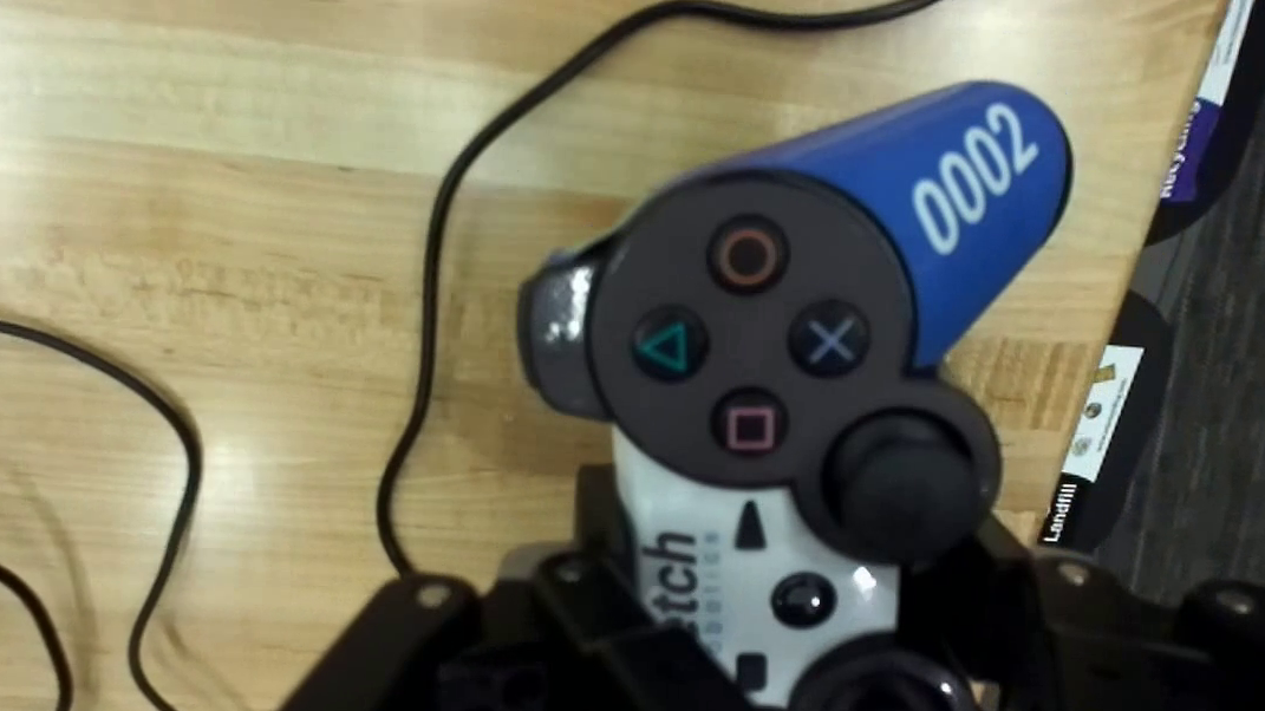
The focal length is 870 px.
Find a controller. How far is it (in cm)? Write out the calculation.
Pixel: (745, 328)
Edges: (744, 154), (946, 548)
Size in pixels = √((946 - 744)² + (548 - 154)²) = 443 px
Physical size ≈ 6.5 cm
Depth = focal length · physical size / size in pixels = 870 · 6.5 / 443 = 12.8 cm
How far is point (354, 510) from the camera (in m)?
0.248
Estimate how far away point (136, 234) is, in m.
0.215
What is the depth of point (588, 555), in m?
0.127
